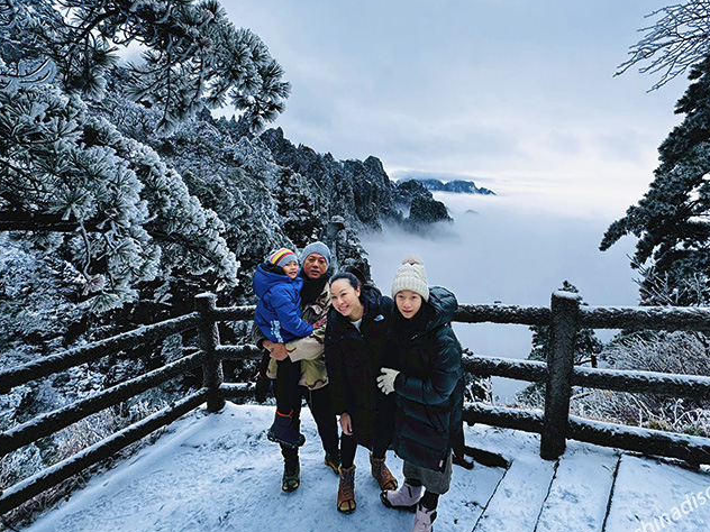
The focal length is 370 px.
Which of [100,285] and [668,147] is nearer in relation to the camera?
[100,285]

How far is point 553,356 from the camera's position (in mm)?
2928

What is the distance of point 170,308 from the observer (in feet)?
40.9

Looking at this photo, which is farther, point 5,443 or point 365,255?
point 365,255

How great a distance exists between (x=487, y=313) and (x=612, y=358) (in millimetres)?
7561

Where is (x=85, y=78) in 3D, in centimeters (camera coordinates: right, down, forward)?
(-191, -135, 277)

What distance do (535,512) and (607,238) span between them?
42.4 ft

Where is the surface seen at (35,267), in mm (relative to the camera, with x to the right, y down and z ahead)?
(-7514, 30, 9325)

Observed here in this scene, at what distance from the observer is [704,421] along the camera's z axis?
155 inches

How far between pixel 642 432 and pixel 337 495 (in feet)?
7.97

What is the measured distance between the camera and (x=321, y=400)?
9.41ft

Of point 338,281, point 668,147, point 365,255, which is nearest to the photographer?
point 338,281

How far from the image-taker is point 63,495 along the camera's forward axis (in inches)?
125

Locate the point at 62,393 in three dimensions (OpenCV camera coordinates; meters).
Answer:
(-6.92, 3.03, 9.40)

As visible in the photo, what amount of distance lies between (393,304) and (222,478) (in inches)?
83.2

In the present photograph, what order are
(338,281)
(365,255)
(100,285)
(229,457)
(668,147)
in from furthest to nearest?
1. (365,255)
2. (668,147)
3. (229,457)
4. (100,285)
5. (338,281)

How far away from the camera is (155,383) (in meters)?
3.70

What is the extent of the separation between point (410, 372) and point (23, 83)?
2498mm

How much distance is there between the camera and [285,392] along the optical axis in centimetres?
291

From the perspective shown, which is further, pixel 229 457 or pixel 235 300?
pixel 235 300

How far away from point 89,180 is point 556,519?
12.7ft

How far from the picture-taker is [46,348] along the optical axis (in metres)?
9.33

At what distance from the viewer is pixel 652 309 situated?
8.81 feet
